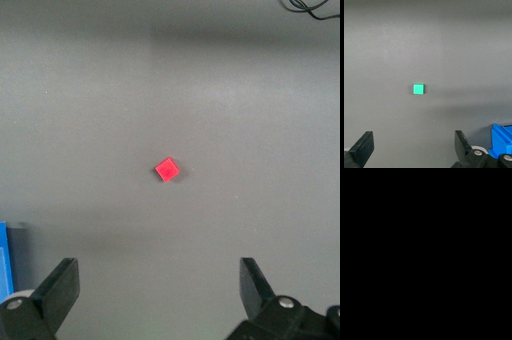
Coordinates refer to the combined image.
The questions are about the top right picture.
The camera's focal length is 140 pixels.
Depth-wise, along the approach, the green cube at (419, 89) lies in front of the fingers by 382 mm.
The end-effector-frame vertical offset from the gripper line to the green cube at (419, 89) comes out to 23 mm up.
